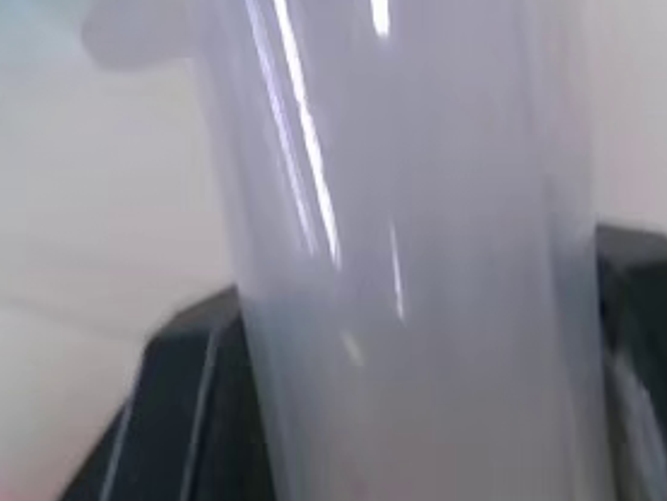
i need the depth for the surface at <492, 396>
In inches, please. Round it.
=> 3 in
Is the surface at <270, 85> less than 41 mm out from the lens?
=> no
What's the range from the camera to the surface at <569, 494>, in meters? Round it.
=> 0.08 m
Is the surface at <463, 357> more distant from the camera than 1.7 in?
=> yes
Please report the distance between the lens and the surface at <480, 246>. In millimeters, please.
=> 76 mm
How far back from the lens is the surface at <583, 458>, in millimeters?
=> 81 mm
